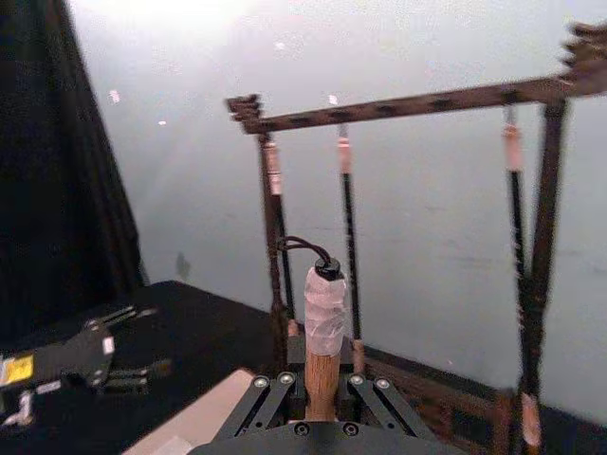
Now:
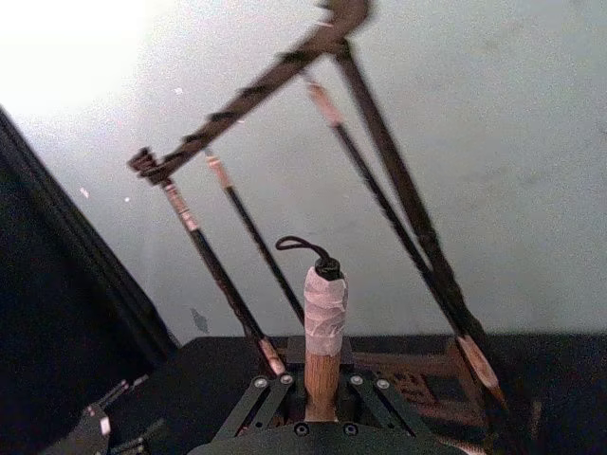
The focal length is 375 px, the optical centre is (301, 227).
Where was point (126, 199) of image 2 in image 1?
[161, 122]
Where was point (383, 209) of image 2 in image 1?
[516, 260]
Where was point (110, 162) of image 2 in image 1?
[162, 80]
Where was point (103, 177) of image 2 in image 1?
[146, 91]
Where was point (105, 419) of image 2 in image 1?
[109, 339]
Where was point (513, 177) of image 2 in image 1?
[581, 263]
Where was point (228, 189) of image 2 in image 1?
[344, 175]
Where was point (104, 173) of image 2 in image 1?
[149, 88]
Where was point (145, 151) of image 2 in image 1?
[254, 98]
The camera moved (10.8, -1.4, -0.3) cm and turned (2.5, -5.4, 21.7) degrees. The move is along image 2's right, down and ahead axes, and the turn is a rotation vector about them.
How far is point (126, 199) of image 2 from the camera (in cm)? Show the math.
In image 1: (161, 122)
Lens distortion: small
Corrected for the turn = (161, 122) rotated by (-2.5, 5.4, -21.7) degrees = (176, 192)
Parallax in x = 176 - 126 = 50 px
Pixels from centre = 176 - 301 = -125 px
Depth = (focal length * move right - pixels from centre * move ahead) / parallax = (375 * 10.8 - (-125) * (-0.3)) / 50 = (4050 - 37.5) / 50 = 4012.5 / 50 = 80.2 cm
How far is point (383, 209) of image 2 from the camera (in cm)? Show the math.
In image 1: (516, 260)
Lens distortion: small
Corrected for the turn = (516, 260) rotated by (-2.5, 5.4, -21.7) degrees = (565, 185)
Parallax in x = 565 - 383 = 182 px
Pixels from centre = 565 - 301 = 264 px
Depth = (focal length * move right - pixels from centre * move ahead) / parallax = (375 * 10.8 - 264 * (-0.3)) / 182 = (4050 - (-79.2)) / 182 = 4129.2 / 182 = 22.7 cm
